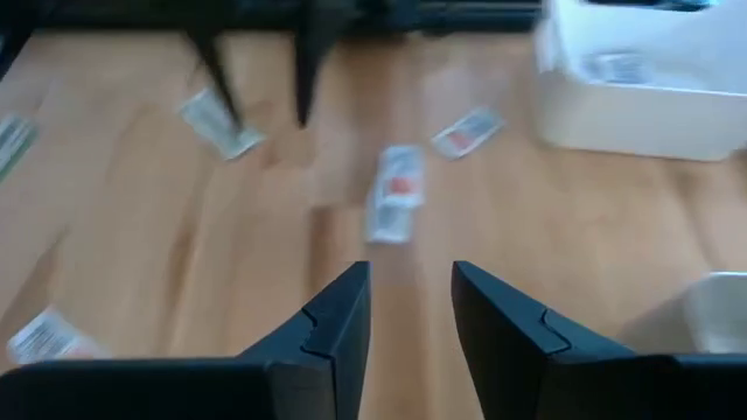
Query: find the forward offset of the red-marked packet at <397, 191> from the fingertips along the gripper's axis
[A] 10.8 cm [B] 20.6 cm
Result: B
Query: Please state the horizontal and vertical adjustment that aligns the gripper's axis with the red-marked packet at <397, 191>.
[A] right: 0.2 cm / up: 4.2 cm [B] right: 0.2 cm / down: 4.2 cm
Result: B
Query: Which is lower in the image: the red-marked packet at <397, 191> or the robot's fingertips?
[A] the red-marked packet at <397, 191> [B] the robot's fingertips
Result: B
